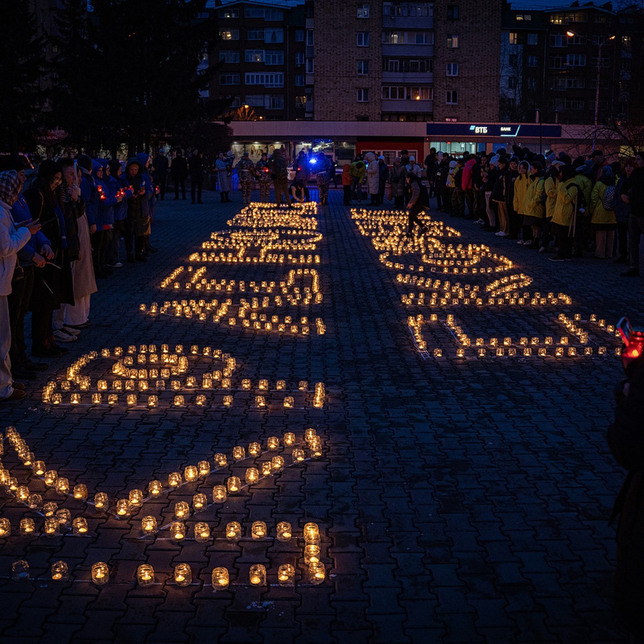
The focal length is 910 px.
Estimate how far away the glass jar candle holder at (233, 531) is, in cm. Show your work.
Edges: (233, 521), (233, 540)
True size ≈ 11.4 cm
Size in the image = 540 - 521 = 19 px
Depth = focal length * true size / size in the image = 910 * 11.4 / 19 = 546.0 cm
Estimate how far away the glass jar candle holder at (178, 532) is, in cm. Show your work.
Edges: (177, 520), (177, 540)
True size ≈ 12.0 cm
Size in the image = 540 - 520 = 20 px
Depth = focal length * true size / size in the image = 910 * 12.0 / 20 = 546.0 cm
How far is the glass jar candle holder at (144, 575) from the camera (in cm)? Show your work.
Edges: (144, 563), (144, 586)
True size ≈ 11.9 cm
Size in the image = 586 - 563 = 23 px
Depth = focal length * true size / size in the image = 910 * 11.9 / 23 = 470.8 cm
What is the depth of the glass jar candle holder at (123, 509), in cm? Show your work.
Edges: (123, 498), (123, 518)
True size ≈ 12.3 cm
Size in the image = 518 - 498 = 20 px
Depth = focal length * true size / size in the image = 910 * 12.3 / 20 = 559.6 cm
